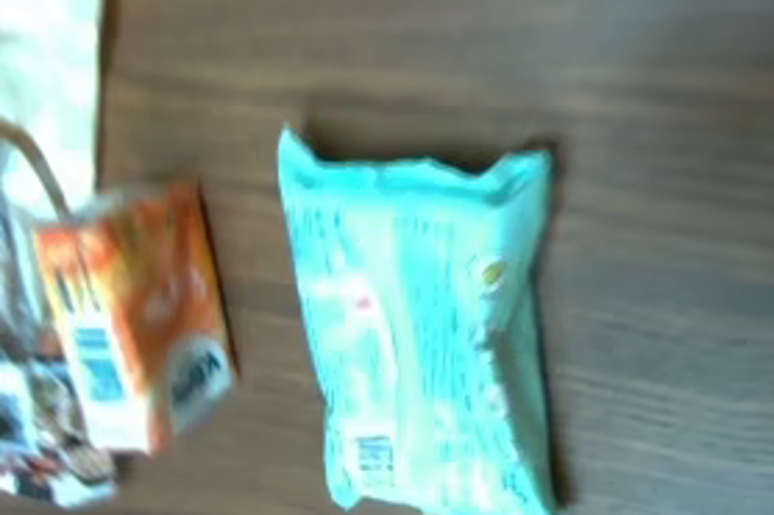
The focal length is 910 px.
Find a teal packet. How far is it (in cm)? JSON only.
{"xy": [413, 232], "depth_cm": 24.0}
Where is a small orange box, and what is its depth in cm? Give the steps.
Location: (129, 268)
Edge pixels: (112, 199), (165, 444)
Size in the image = √((165 - 112)² + (444 - 199)²) = 251 px
Physical size ≈ 7.7 cm
Distance = focal length · physical size / size in the image = 910 · 7.7 / 251 = 27.9 cm
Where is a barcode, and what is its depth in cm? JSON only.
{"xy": [104, 391], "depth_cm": 26.8}
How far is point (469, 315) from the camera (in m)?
0.241
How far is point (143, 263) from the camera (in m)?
0.269
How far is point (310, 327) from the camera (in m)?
0.269
